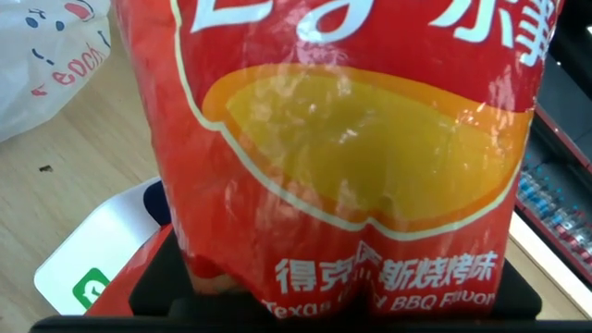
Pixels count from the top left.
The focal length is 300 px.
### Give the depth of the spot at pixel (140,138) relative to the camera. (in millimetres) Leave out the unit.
233

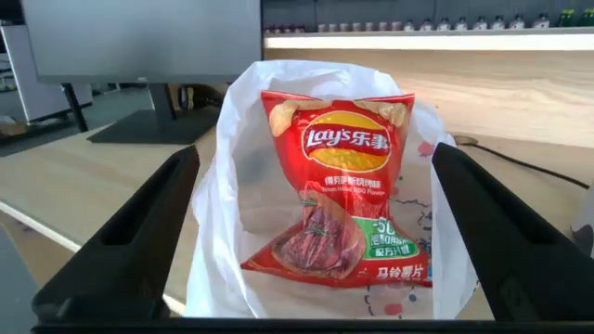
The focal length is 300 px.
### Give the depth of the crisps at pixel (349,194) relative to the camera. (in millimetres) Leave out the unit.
235

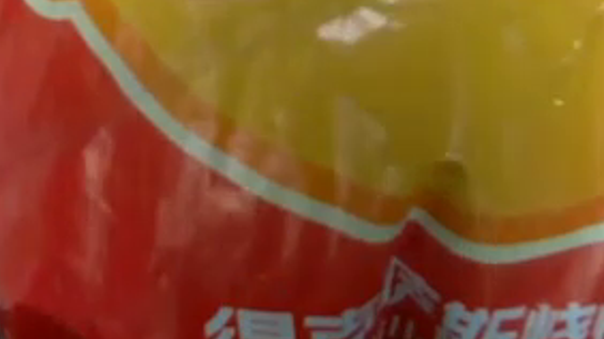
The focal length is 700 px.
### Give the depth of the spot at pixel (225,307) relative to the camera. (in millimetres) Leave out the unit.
57

